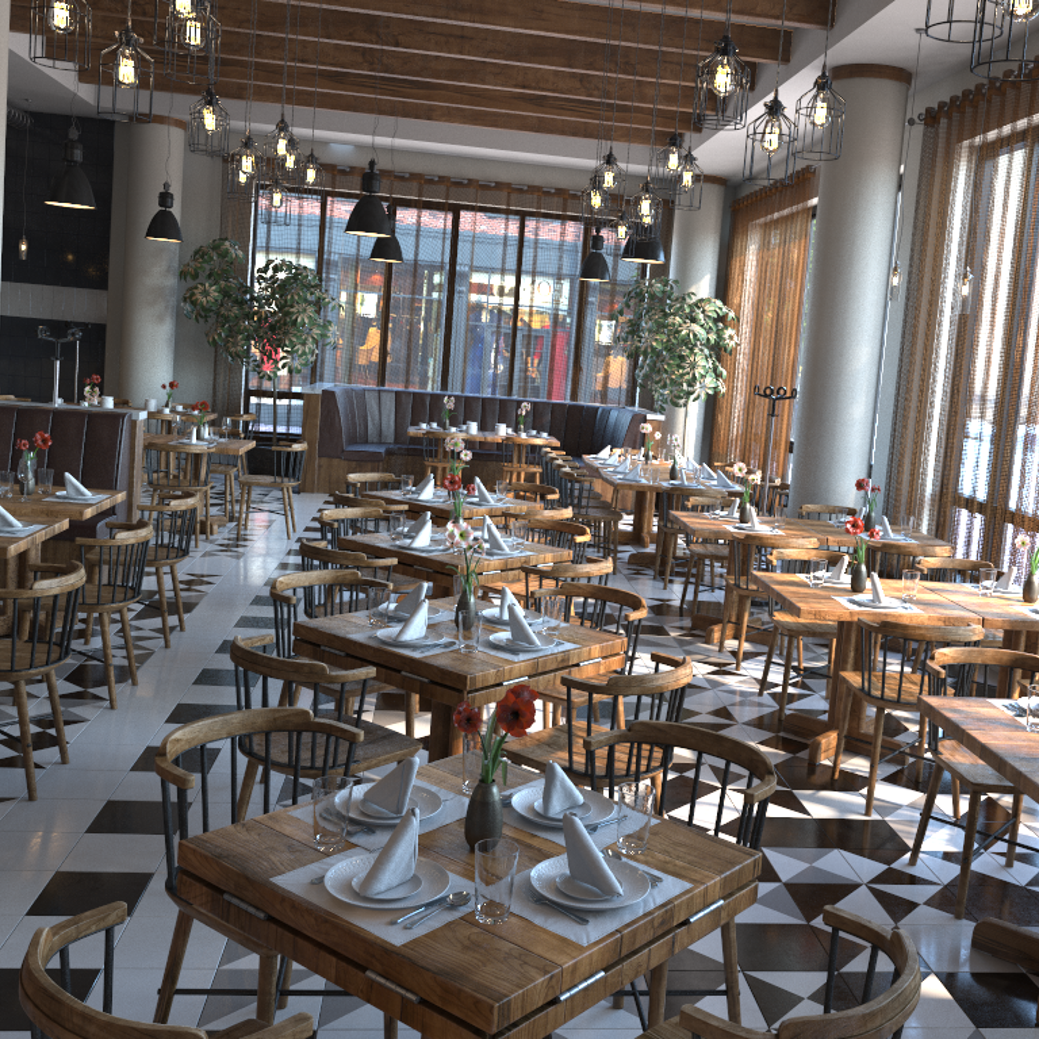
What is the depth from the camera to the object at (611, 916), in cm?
230.4
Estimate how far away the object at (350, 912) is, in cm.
224.3
